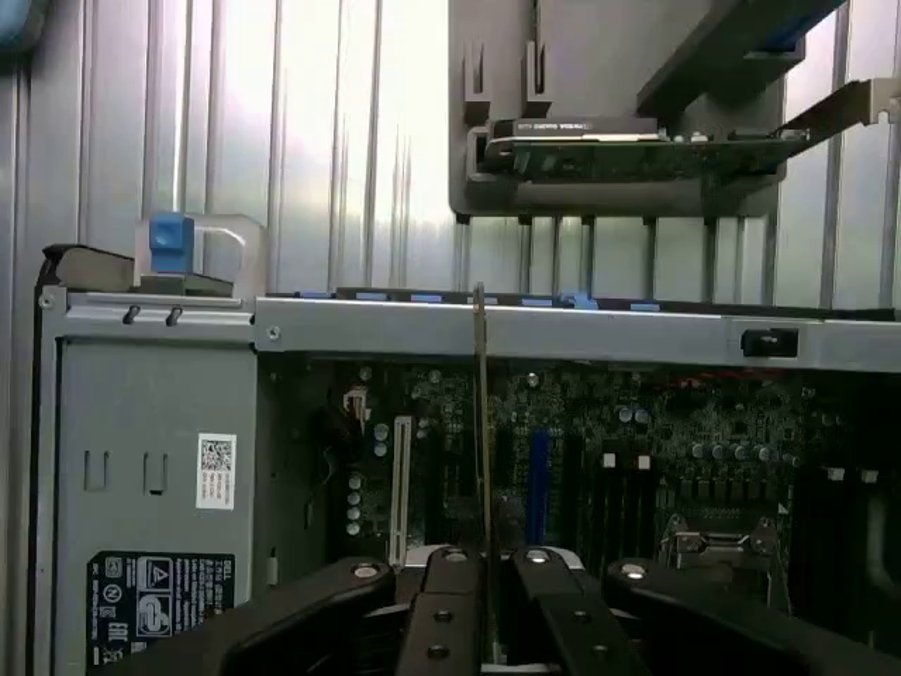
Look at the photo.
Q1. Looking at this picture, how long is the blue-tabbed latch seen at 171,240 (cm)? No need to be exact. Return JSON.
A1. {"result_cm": 2}

